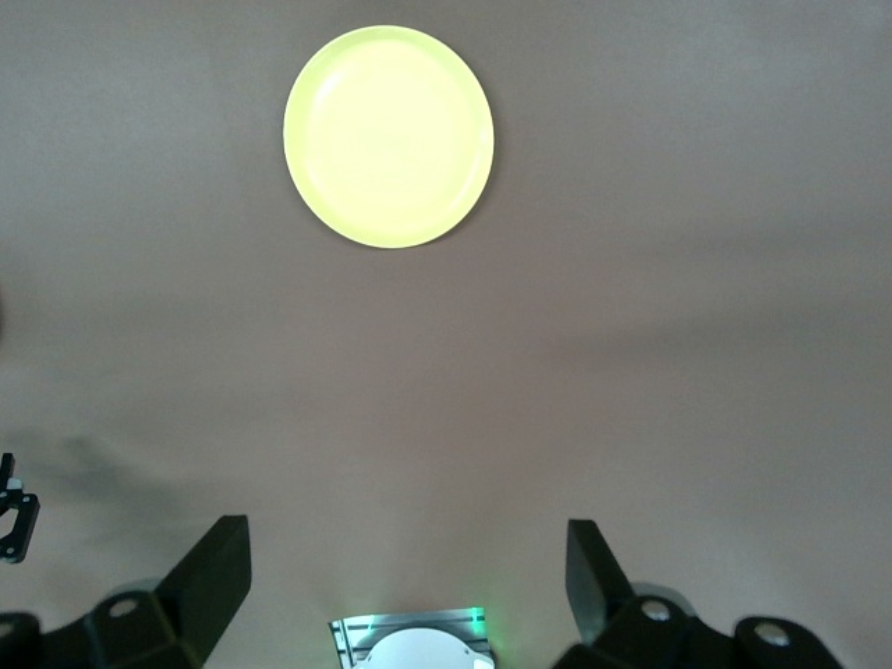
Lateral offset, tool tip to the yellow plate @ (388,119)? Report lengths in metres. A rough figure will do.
From here, 0.04 metres left.
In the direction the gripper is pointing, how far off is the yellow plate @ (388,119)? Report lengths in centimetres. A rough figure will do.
34 centimetres ahead.
